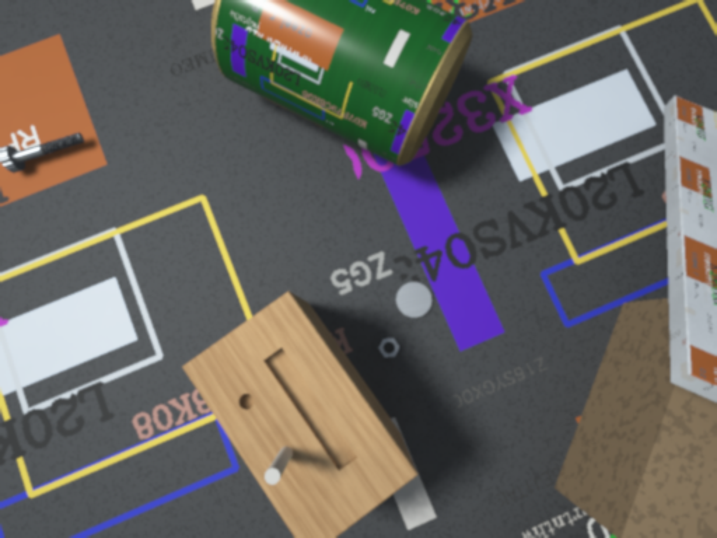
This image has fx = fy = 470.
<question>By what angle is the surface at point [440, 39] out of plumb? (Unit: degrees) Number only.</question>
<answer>81</answer>
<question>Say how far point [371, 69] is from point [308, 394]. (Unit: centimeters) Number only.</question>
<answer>14</answer>
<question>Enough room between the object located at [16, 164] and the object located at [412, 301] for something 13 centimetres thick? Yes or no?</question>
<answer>yes</answer>
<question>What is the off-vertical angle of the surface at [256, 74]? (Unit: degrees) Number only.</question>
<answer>17</answer>
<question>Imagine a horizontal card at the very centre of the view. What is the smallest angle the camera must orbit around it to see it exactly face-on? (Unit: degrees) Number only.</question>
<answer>8</answer>
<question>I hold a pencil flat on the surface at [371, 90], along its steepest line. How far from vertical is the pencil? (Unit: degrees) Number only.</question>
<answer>49</answer>
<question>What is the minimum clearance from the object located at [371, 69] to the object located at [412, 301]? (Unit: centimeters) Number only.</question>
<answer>6</answer>
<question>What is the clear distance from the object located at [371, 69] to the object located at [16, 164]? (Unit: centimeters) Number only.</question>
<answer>9</answer>
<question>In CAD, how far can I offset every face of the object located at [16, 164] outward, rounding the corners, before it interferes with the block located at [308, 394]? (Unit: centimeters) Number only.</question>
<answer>15</answer>
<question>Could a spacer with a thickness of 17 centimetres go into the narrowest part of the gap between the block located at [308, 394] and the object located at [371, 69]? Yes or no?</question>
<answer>no</answer>
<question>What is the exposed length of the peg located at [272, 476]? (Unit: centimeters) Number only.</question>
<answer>3</answer>
